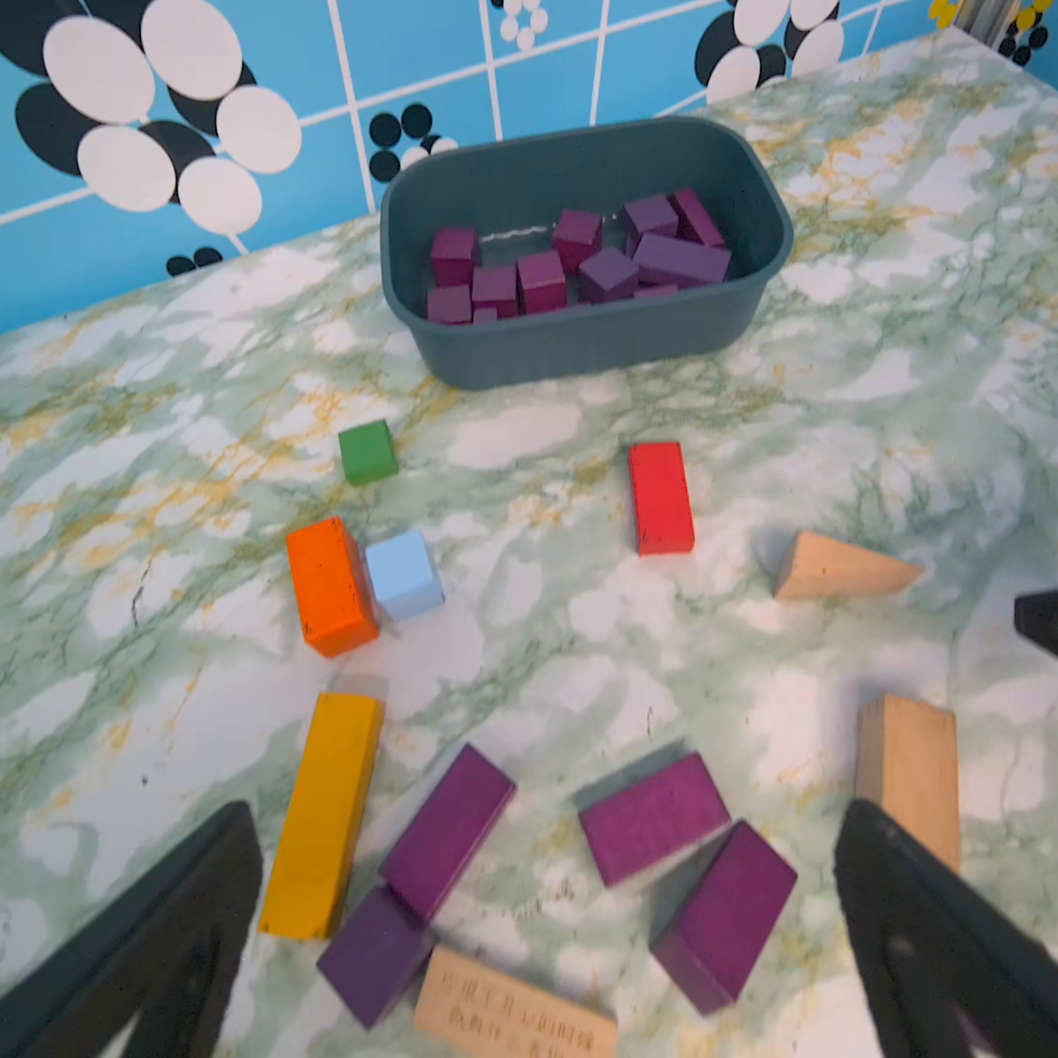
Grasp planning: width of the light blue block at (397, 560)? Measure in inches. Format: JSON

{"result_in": 1.2}

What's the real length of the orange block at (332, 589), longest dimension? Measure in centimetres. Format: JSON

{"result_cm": 6.4}

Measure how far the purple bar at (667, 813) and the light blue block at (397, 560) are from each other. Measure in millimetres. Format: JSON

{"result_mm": 167}

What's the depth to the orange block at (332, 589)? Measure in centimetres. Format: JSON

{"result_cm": 29.7}

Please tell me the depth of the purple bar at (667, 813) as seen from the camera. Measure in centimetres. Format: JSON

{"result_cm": 25.6}

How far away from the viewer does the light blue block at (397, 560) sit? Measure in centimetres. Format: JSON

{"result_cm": 30.2}

